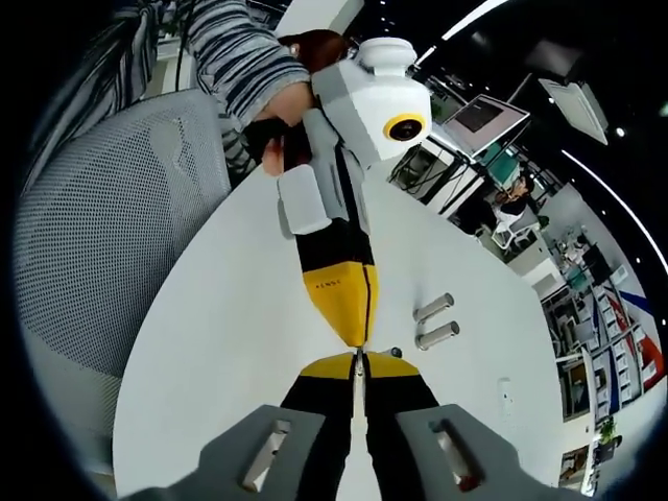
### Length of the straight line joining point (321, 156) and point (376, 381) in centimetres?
10.6 centimetres.

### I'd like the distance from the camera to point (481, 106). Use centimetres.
54.6 centimetres.

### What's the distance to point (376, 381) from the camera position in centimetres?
7.7 centimetres.

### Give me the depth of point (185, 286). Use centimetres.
18.6 centimetres.

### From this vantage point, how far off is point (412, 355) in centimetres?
27.2 centimetres.

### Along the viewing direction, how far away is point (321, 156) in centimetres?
10.3 centimetres.

